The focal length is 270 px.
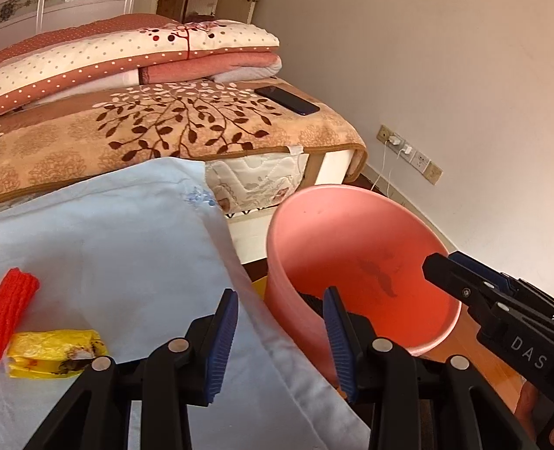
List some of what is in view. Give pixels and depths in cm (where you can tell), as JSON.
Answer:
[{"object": "leaf-patterned blanket", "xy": [149, 131], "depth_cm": 38.2}, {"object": "dark phone", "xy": [286, 100], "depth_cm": 56.6}, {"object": "pink basin", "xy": [366, 244], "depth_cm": 37.4}, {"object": "red foam net", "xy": [5, 314]}, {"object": "yellow wrapper", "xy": [53, 353]}, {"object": "pale blue cloth", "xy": [105, 244], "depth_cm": 22.8}]

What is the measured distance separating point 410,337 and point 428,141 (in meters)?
1.150

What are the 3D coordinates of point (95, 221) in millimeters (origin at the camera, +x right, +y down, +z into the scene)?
(-195, -4, 241)

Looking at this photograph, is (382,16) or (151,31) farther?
(382,16)

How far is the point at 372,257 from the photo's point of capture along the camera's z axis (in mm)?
379

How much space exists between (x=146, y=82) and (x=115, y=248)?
18.50 inches

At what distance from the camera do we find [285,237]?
313 mm

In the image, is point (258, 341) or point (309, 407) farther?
point (258, 341)

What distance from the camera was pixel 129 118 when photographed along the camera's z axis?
0.386 metres

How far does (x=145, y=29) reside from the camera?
16.65 inches

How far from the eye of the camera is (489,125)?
82.8 cm

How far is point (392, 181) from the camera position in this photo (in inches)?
53.10

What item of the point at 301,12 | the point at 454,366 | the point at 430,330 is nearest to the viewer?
the point at 454,366

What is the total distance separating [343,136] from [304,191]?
0.318 meters

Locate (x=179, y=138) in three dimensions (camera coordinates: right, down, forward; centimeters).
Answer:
(-15.9, -14.1, 40.0)

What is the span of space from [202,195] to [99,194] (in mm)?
125

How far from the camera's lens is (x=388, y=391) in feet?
0.182

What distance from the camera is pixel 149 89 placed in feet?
1.603
